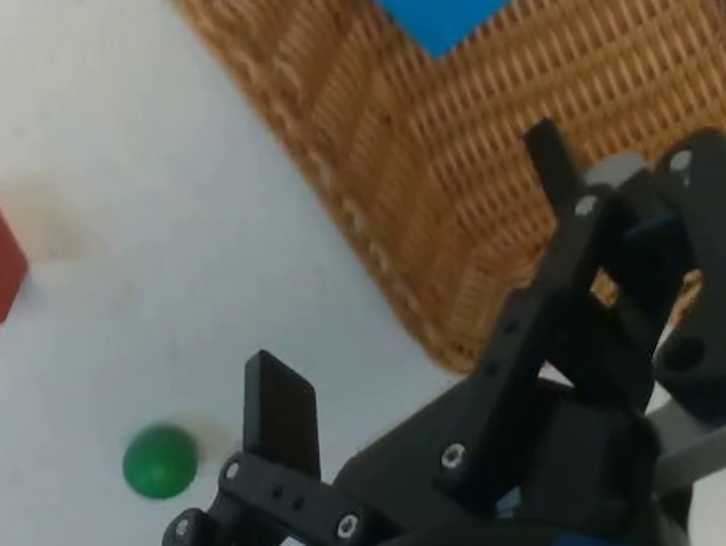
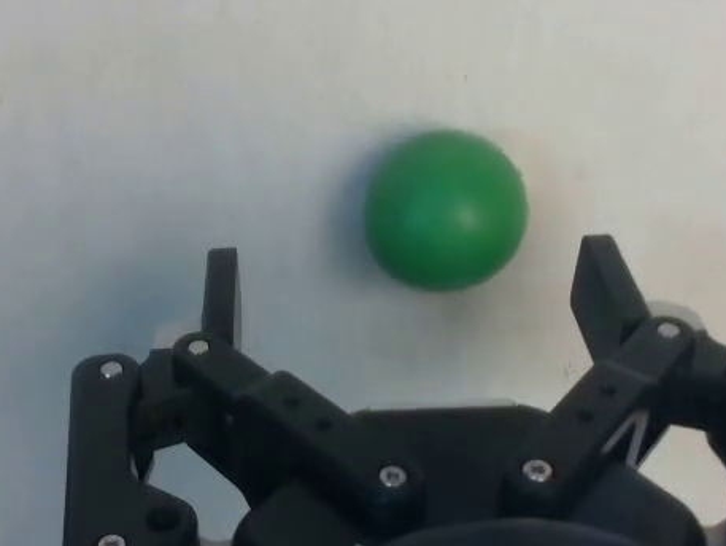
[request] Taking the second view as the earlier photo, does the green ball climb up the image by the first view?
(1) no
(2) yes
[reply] 1
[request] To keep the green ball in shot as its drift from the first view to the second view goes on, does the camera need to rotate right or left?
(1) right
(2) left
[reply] 1
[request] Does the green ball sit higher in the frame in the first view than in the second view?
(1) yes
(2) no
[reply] 2
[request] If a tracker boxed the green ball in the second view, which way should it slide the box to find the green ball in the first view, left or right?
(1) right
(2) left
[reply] 2
